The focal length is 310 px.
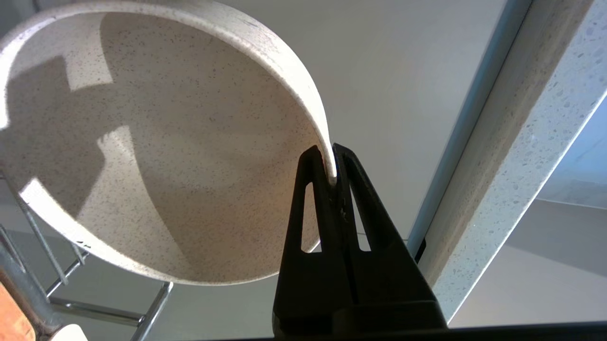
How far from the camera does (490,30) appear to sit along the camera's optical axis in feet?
0.68

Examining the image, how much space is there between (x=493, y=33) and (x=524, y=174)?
105 millimetres

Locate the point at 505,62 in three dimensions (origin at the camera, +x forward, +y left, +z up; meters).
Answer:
(0.219, -0.144, 0.079)

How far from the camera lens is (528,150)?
8.59 inches

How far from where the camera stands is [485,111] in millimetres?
242

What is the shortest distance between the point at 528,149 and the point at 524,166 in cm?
1.4

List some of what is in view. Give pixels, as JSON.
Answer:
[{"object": "cream bowl", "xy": [157, 141]}]

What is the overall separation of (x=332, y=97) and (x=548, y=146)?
6.23 inches

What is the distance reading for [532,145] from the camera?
0.709 ft

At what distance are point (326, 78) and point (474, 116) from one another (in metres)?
0.12

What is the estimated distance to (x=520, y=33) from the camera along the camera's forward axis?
212 mm

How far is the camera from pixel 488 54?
21.7cm

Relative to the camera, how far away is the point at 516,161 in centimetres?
22.4

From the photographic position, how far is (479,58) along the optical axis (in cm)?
21.8

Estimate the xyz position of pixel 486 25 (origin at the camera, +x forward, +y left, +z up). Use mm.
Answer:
(206, -123, 100)
